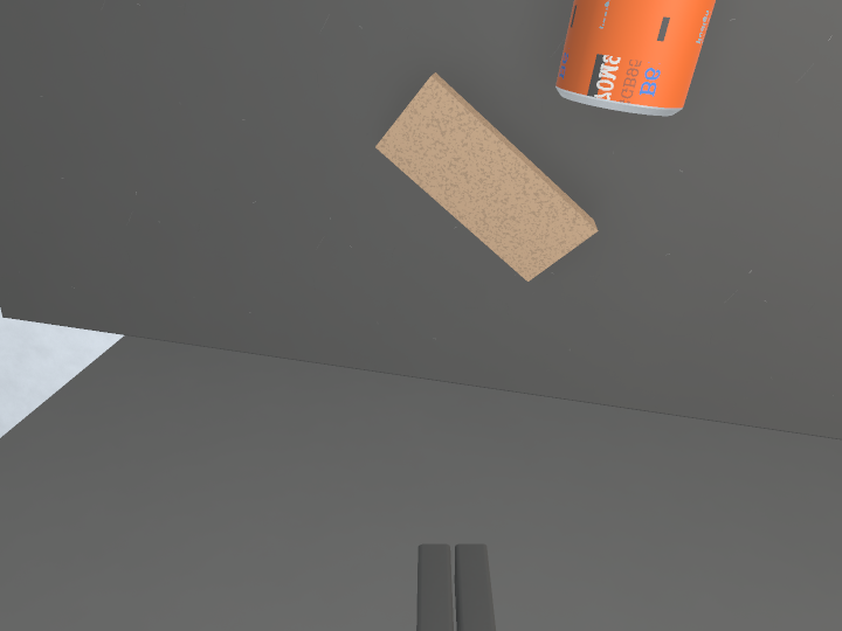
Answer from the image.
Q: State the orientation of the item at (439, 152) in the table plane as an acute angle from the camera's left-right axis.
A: 40 deg.
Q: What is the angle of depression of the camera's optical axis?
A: 64 deg.
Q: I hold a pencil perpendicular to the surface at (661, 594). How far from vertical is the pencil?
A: 90 deg.
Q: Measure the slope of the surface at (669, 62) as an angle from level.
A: 26 deg.
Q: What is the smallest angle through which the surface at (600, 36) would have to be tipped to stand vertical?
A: 53 deg.
